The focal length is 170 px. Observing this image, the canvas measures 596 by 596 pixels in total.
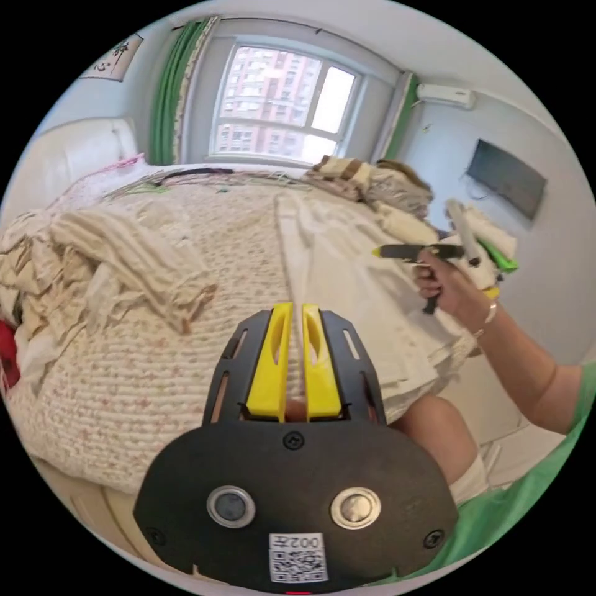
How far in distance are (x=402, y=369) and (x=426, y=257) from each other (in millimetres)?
180

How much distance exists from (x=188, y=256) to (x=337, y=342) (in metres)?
0.27

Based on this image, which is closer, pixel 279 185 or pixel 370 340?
pixel 370 340

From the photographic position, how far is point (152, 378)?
13.0cm

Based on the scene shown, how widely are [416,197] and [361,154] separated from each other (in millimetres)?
2112

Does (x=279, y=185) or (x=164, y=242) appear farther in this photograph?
(x=279, y=185)

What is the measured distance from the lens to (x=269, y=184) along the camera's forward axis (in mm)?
758

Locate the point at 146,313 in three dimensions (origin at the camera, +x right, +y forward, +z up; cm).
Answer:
(-19.3, 16.7, -1.2)

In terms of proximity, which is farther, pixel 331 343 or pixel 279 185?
pixel 279 185

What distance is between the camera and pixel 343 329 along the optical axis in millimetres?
96

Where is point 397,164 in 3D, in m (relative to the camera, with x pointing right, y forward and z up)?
(0.467, 0.616, 0.674)

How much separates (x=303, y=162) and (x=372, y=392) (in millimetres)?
2756

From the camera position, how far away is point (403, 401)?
197 millimetres

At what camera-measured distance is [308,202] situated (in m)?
0.52

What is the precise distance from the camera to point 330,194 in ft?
2.79

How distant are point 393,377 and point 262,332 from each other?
0.18 metres

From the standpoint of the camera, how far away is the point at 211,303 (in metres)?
0.22

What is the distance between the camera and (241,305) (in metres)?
0.23

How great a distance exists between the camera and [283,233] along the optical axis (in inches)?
15.54

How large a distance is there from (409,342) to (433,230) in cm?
70.0

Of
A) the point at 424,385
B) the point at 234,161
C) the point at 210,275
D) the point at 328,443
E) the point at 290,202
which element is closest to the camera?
the point at 328,443

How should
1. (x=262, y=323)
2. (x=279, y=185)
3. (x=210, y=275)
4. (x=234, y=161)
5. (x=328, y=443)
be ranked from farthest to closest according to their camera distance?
(x=234, y=161) > (x=279, y=185) > (x=210, y=275) > (x=262, y=323) > (x=328, y=443)

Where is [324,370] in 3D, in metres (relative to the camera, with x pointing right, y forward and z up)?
(0.011, 0.076, -0.030)
